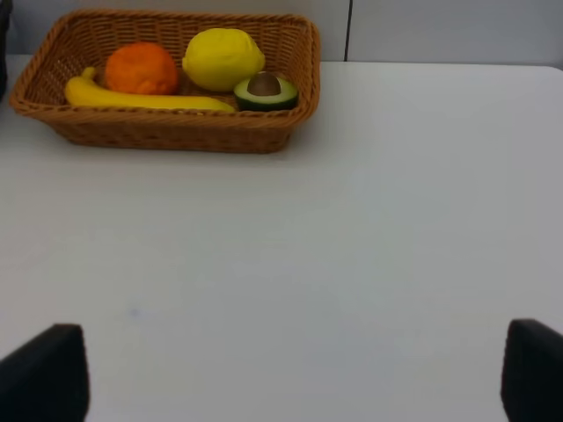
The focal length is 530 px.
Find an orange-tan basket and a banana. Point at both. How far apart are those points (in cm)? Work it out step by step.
Orange-tan basket: pixel (159, 135), depth ~ 52.4 cm
Banana: pixel (142, 98), depth ~ 54.5 cm
Gap in the image plane ~ 4.6 cm
Depth gap = 54.5 - 52.4 = 2.1 cm
Straight-line distance = sqrt(gap in the image plane**2 + depth gap**2) = sqrt(4.6**2 + 2.1**2) = 5.1 cm
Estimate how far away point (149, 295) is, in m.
0.43
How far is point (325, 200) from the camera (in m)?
0.51
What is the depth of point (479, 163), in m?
0.54
